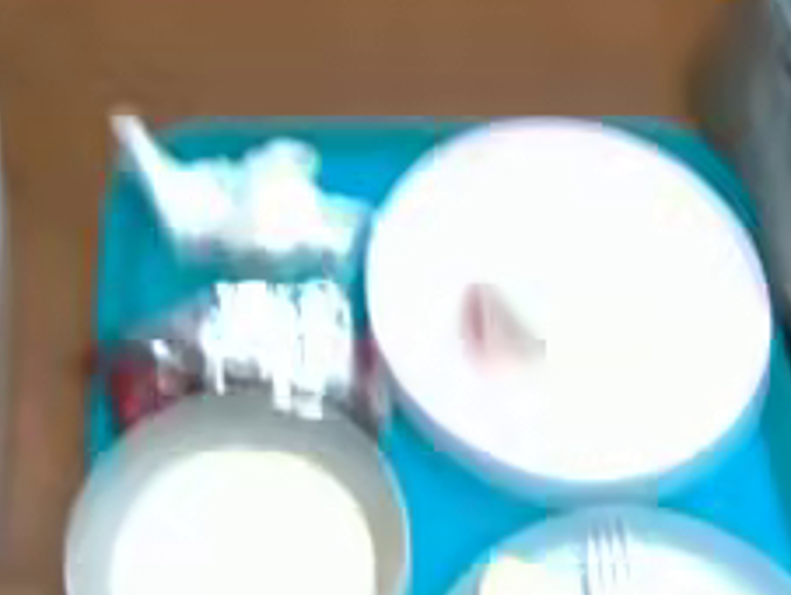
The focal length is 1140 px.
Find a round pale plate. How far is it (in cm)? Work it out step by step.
Pixel: (551, 211)
Edges: (369, 308), (768, 308)
Span in pixels = 768 − 369 = 399 px
Actual span ≈ 18.4 cm
Distance from the camera = focal length × actual span / span in pixels = 1140 × 18.4 / 399 = 52.6 cm
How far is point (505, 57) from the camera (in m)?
0.61
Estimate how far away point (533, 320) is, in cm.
52.2
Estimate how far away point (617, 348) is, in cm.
52.3
